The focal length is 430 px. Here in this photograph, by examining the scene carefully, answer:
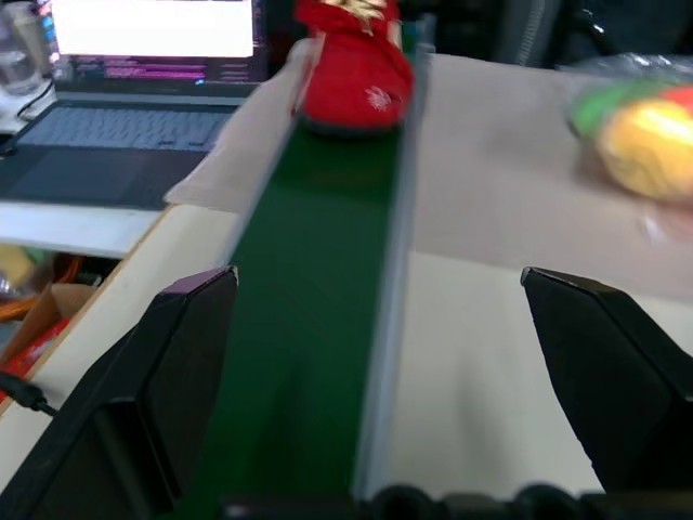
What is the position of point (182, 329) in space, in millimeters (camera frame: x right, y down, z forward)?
(-27, 11, 71)

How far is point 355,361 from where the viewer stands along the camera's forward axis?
0.518 feet

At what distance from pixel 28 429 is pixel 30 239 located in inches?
11.72

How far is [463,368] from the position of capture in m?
0.211

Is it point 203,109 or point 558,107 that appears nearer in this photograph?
point 558,107

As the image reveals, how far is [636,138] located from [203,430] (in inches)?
12.51

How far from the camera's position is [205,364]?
81 mm

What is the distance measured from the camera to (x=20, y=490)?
0.169ft

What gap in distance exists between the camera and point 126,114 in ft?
1.767

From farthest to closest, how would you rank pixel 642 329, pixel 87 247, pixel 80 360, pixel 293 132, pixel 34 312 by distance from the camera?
pixel 34 312
pixel 87 247
pixel 293 132
pixel 80 360
pixel 642 329

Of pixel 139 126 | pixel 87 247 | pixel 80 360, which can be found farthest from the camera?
pixel 139 126

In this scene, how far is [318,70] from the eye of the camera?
27.2 cm

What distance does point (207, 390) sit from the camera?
0.082 meters

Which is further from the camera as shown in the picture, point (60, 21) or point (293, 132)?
point (60, 21)

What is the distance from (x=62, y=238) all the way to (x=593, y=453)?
457mm

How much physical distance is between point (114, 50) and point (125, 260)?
0.422 meters

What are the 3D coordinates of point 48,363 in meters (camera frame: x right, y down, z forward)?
(-0.146, 0.050, 0.207)

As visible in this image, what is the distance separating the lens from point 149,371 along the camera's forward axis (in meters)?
0.062

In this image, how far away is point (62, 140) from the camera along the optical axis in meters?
0.502

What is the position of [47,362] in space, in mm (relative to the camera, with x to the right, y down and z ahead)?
(-147, 50, 208)

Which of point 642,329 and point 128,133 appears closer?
point 642,329

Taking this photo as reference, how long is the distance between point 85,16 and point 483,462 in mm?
656

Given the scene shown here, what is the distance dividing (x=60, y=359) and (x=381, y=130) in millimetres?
216
